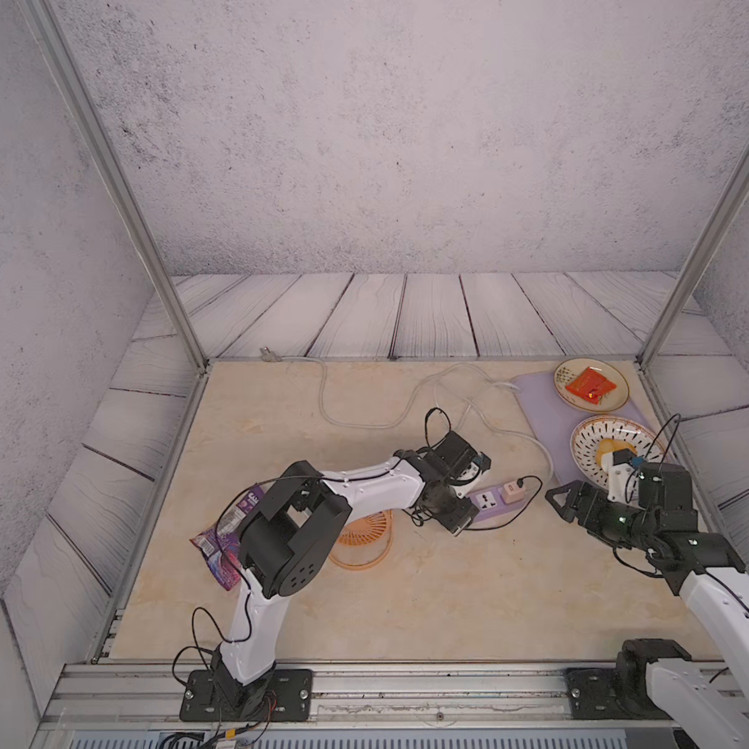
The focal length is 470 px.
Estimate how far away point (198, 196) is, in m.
0.940
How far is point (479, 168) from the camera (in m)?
0.903
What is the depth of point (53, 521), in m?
0.743
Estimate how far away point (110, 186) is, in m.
0.892
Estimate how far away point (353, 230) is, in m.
1.000
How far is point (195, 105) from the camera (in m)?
0.821
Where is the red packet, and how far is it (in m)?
(592, 384), 1.143 m
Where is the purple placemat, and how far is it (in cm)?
(553, 421), 109.3 cm
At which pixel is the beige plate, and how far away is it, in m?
(611, 400), 1.126 m
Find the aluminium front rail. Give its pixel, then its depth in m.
(349, 695), 0.757 m
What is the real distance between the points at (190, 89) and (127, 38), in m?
0.104
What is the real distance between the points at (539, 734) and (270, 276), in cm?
100.7
